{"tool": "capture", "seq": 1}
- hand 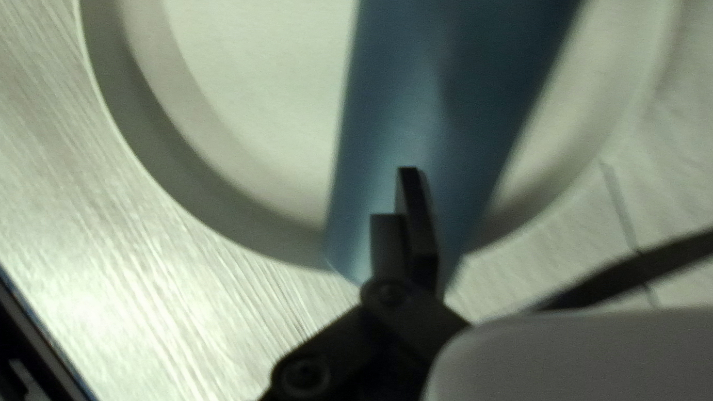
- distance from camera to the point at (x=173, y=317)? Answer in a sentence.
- From the viewpoint of this photo, the point at (x=173, y=317) is 29.4 centimeters away.
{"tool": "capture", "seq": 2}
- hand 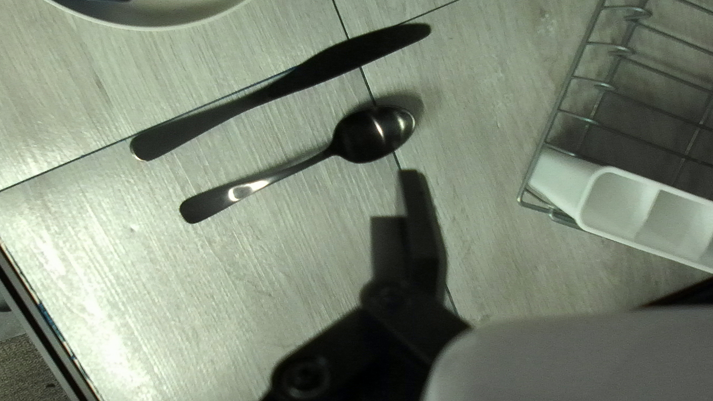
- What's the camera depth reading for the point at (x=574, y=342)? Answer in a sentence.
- From the lens, the point at (x=574, y=342) is about 8.0 centimeters away.
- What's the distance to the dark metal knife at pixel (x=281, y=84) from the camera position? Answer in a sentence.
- The dark metal knife at pixel (x=281, y=84) sits 41.2 centimeters from the camera.
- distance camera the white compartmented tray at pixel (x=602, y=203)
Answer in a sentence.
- The white compartmented tray at pixel (x=602, y=203) has a depth from the camera of 35.9 centimeters.
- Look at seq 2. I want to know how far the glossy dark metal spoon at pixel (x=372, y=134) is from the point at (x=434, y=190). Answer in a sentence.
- distance from the glossy dark metal spoon at pixel (x=372, y=134) to the point at (x=434, y=190) is roughly 7.5 centimeters
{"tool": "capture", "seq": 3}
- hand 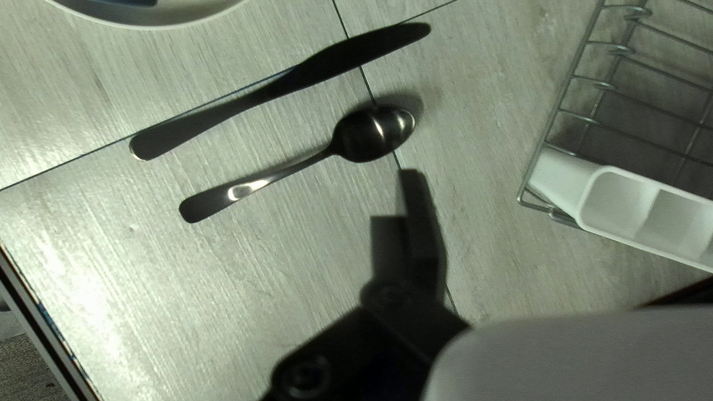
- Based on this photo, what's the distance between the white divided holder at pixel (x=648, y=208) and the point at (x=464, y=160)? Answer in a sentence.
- The vector from the white divided holder at pixel (x=648, y=208) to the point at (x=464, y=160) has a length of 13.8 centimeters.
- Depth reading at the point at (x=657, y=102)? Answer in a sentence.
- From the lens, the point at (x=657, y=102) is about 44.1 centimeters away.
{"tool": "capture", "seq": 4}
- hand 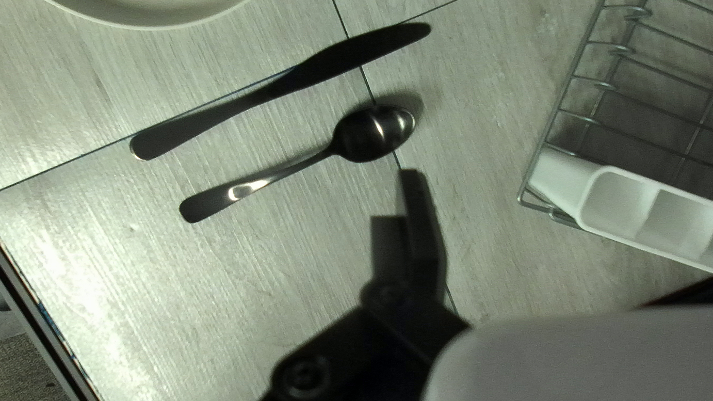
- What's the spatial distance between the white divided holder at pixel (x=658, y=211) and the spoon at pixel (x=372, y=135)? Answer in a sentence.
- The 3D distance between the white divided holder at pixel (x=658, y=211) and the spoon at pixel (x=372, y=135) comes to 20.1 centimeters.
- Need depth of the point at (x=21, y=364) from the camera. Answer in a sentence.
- The distance between the lens and the point at (x=21, y=364) is 136.5 centimeters.
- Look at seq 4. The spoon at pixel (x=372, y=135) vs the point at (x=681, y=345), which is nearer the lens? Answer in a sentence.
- Of the spoon at pixel (x=372, y=135) and the point at (x=681, y=345), the one in front from the camera's view is the point at (x=681, y=345).
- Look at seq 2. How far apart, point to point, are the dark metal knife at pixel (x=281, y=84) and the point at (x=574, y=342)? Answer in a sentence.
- Measured point to point, the dark metal knife at pixel (x=281, y=84) and the point at (x=574, y=342) are 36.0 centimeters apart.
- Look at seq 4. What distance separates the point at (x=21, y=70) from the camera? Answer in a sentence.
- The depth of the point at (x=21, y=70) is 39.3 centimeters.
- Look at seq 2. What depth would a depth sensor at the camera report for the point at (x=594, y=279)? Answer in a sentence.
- Measured from the camera, the point at (x=594, y=279) is 48.5 centimeters away.
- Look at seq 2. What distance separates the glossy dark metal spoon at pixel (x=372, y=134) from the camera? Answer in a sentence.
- In camera coordinates, the glossy dark metal spoon at pixel (x=372, y=134) has a depth of 41.1 centimeters.
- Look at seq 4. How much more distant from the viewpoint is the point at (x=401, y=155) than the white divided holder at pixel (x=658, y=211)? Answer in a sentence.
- From the camera, the point at (x=401, y=155) is more distant than the white divided holder at pixel (x=658, y=211) by 7.2 centimeters.
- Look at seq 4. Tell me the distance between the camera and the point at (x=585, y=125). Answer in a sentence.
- The z-distance from the camera to the point at (x=585, y=125) is 44.1 centimeters.
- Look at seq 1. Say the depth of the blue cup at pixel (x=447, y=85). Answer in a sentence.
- The blue cup at pixel (x=447, y=85) lies at roughly 17.0 centimeters from the camera.
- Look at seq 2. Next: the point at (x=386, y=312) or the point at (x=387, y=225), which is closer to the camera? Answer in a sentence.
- Of the point at (x=386, y=312) and the point at (x=387, y=225), the shallower in depth is the point at (x=386, y=312).
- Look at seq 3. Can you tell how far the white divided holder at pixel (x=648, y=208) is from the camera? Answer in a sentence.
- Along the camera's viewing axis, the white divided holder at pixel (x=648, y=208) is 35.8 centimeters out.
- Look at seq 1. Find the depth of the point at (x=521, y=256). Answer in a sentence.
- Seen from the camera, the point at (x=521, y=256) lies at a depth of 28.9 centimeters.
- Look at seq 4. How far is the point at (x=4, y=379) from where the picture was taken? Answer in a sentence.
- The estimated depth of the point at (x=4, y=379) from the camera is 137.5 centimeters.
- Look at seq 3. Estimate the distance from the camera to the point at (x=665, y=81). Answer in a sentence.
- Relative to the camera, the point at (x=665, y=81) sits at a depth of 43.7 centimeters.
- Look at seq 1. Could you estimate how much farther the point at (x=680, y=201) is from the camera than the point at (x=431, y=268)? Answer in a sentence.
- Behind the point at (x=431, y=268), at a greater camera distance, sits the point at (x=680, y=201), by 16.8 centimeters.
